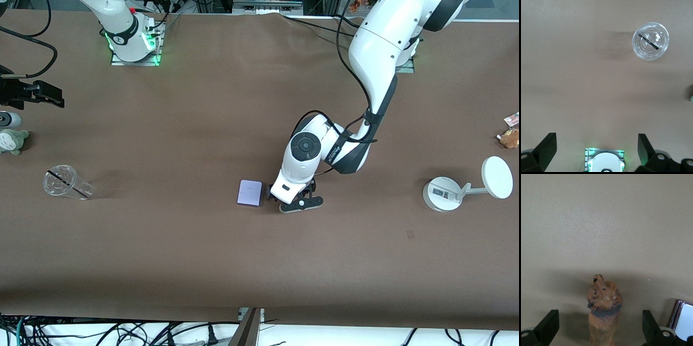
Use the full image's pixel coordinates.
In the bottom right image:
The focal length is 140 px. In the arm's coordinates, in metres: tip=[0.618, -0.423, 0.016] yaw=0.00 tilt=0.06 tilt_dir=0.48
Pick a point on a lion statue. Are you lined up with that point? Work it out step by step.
Lion statue: pixel (603, 316)
Where the gripper would land: (600, 313)
Error right in the picture: about 0.003 m
Error up in the picture: about 0.009 m (measured parallel to the ground, though from here the point appears below the landing spot)
Picture right, in the arm's axes = (cos(yaw), sin(yaw)) = (cos(0.00), sin(0.00)) = (1.000, 0.000)
Picture up, in the arm's axes = (-sin(yaw), cos(yaw)) = (0.000, 1.000)
Move = error right * picture right + error up * picture up = 0.003 * (1.000, 0.000) + 0.009 * (0.000, 1.000) = (0.003, 0.009) m
New position = tip + move = (0.618, -0.423) + (0.003, 0.009) = (0.621, -0.414) m
Distance to move = sqrt(0.003^2 + 0.009^2) = 0.009 m
Lined up (within 0.02 m)? 0.009 < 0.02, so yes
